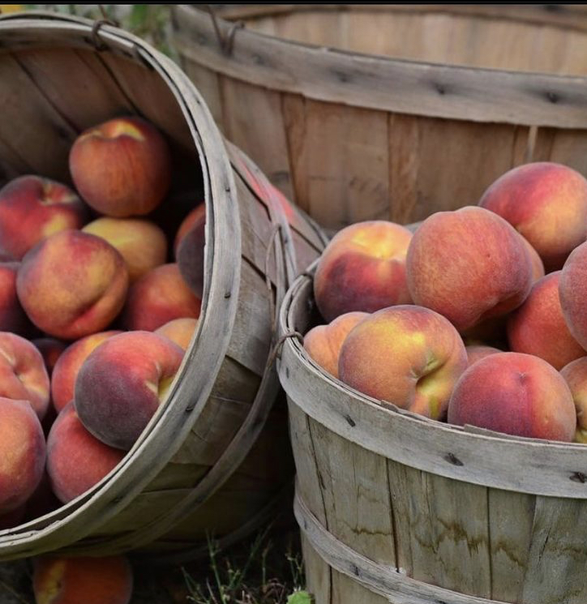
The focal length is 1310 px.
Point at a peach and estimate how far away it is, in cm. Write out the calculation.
Pixel: (468, 266)
Opposite edges: (408, 250), (531, 284)
Size in pixels = √((531 - 408)² + (284 - 250)²) = 128 px
Actual size ≈ 7.2 cm
Distance = focal length × actual size / size in pixels = 1310 × 7.2 / 128 = 73.7 cm
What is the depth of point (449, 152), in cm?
96.7
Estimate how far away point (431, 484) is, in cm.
67.0
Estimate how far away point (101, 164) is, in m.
0.942
